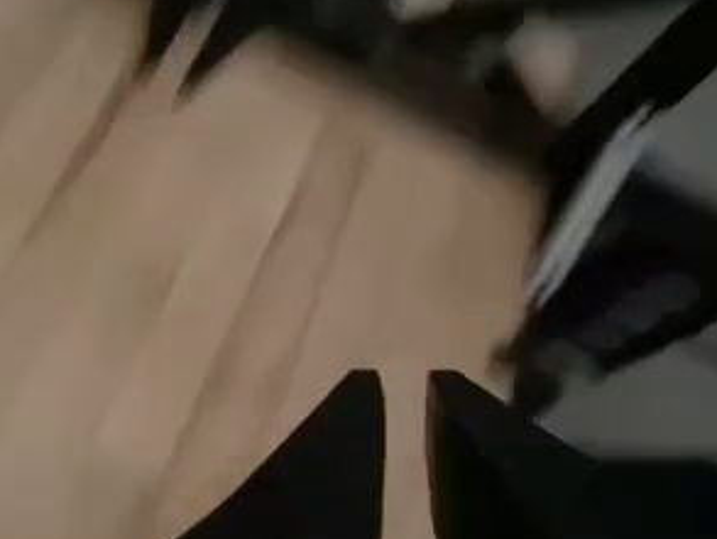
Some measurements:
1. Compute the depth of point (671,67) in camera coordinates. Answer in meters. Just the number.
0.582
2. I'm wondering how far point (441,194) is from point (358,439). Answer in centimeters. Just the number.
58.1
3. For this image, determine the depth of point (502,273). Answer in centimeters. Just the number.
64.5
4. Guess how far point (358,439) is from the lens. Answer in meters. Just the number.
0.084
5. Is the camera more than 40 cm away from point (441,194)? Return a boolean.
True
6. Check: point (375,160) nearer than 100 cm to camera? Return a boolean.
True
